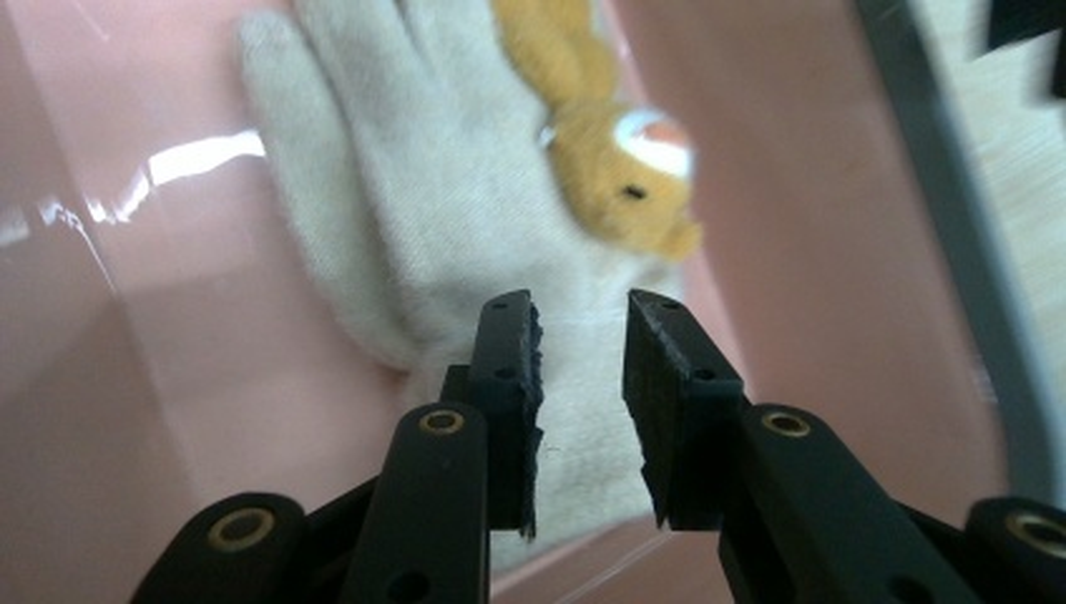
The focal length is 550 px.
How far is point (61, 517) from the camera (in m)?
0.129
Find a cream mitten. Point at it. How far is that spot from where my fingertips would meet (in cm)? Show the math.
Where the fingertips would meet: pixel (582, 332), depth ≈ 11.2 cm
Cream mitten: pixel (401, 114), depth ≈ 12.3 cm
Ahead = object depth − fingertip depth = 12.3 − 11.2 = 1.1 cm
Right of the fingertips ≈ -4.0 cm
Down from the fingertips ≈ -4.9 cm
Total distance = √(ahead² + right² + down²) = √(1.1² + (-4.0)² + (-4.9)²) = 6.4 cm
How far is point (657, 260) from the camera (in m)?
0.142
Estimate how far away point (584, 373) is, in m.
0.126
